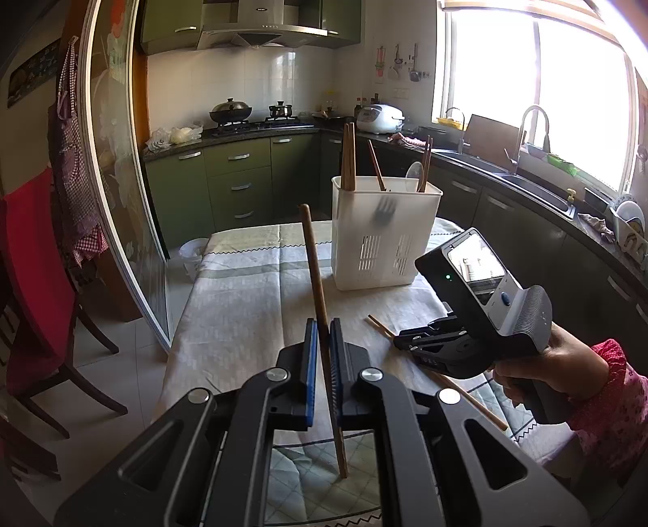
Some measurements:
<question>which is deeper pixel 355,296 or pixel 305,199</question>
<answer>pixel 305,199</answer>
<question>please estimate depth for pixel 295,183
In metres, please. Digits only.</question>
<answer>1.828</answer>
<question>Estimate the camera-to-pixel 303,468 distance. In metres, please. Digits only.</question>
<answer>0.172</answer>
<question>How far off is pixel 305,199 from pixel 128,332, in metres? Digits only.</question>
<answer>1.603</answer>
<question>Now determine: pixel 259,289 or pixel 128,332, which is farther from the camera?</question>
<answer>pixel 128,332</answer>
